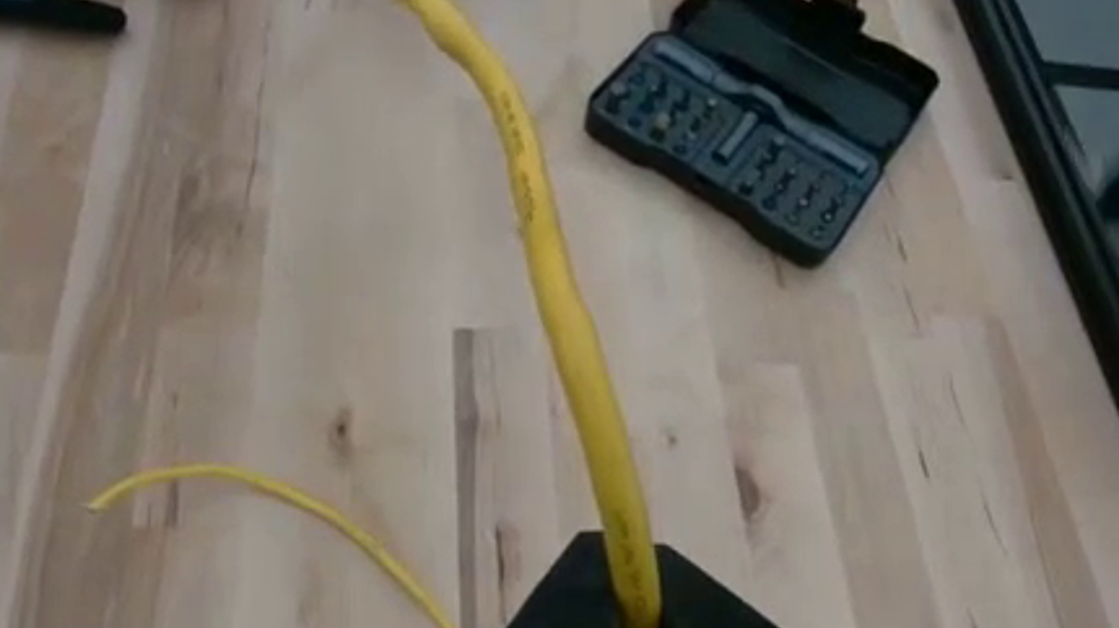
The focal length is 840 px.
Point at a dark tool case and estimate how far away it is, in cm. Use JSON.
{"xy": [762, 102], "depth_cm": 47.3}
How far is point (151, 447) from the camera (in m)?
0.358
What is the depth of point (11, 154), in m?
0.409
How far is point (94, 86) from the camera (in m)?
0.435
